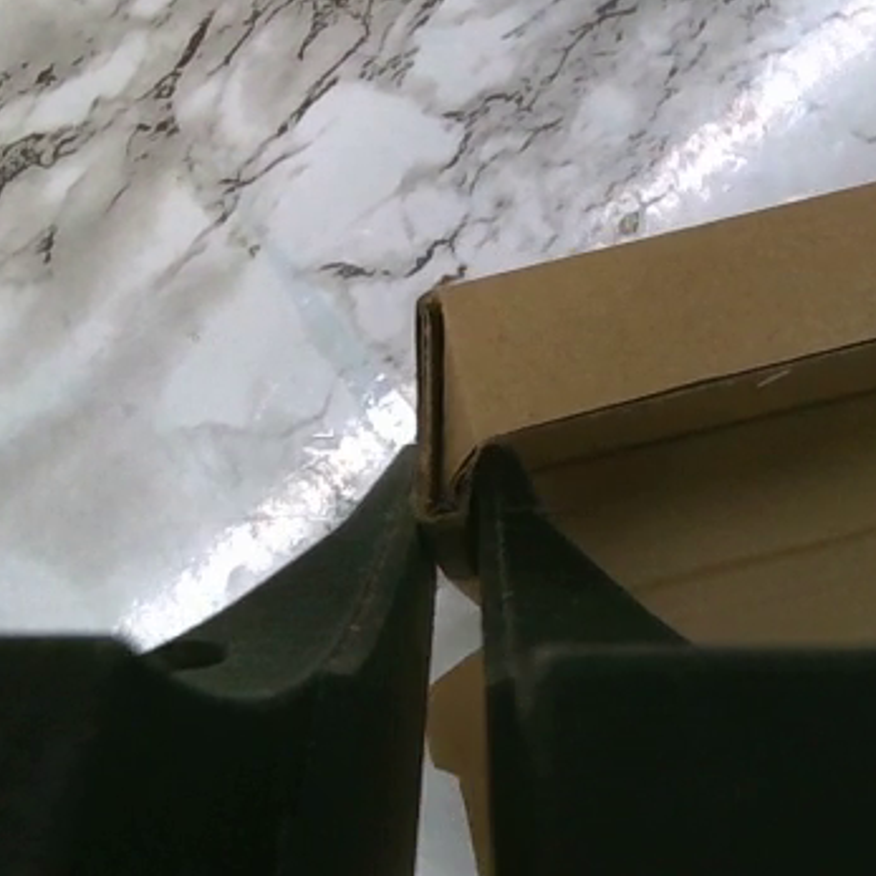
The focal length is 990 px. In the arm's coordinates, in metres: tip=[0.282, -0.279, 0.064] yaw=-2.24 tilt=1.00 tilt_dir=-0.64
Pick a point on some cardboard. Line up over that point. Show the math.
Cardboard: at (874, 415)
Going straight down, the gripper lands at: (483, 469)
Offset right in the image ≈ 0.076 m
Offset up in the image ≈ 0.009 m
Image right, in the arm's axes = (cos(yaw), sin(yaw)) = (cos(-2.24), sin(-2.24)) = (-0.620, -0.784)
Image up, in the arm's axes = (-sin(yaw), cos(yaw)) = (0.784, -0.620)
Move = offset right × image right + offset up × image up = 0.076 × (-0.620, -0.784) + 0.009 × (0.784, -0.620) = (-0.040, -0.065) m
Target = tip + move = (0.282, -0.279) + (-0.040, -0.065) = (0.242, -0.344) m
Length of the move = √((-0.040)² + (-0.065)²) = 0.076 m
Lined up to begin with (within 0.02 m)? 0.076 ≥ 0.02, so no
